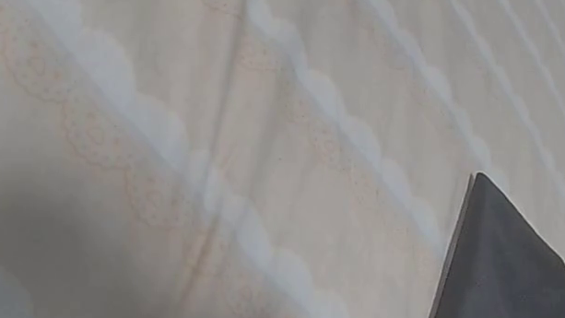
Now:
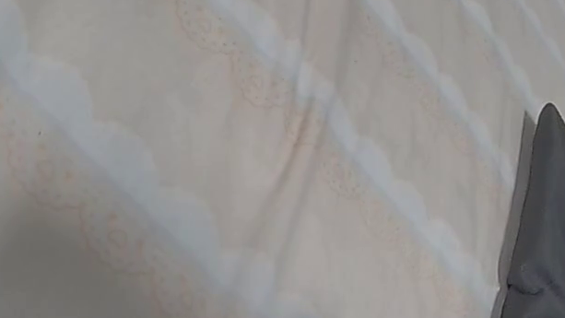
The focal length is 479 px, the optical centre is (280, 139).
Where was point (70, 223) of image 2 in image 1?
out of view
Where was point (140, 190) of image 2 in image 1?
out of view
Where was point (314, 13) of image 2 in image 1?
[233, 108]
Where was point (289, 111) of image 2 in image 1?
[191, 231]
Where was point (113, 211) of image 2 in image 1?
out of view
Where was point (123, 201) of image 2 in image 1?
out of view
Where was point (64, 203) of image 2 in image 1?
out of view
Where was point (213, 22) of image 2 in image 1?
[106, 133]
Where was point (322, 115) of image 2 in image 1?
[231, 230]
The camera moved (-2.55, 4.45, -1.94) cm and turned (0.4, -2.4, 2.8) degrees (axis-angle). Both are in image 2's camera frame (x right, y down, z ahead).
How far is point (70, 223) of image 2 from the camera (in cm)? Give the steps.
Match in image 1: out of view, so can't triangulate
Depth ≈ 12.7 cm
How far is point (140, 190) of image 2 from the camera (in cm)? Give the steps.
Match in image 1: out of view, so can't triangulate
Depth ≈ 14.1 cm
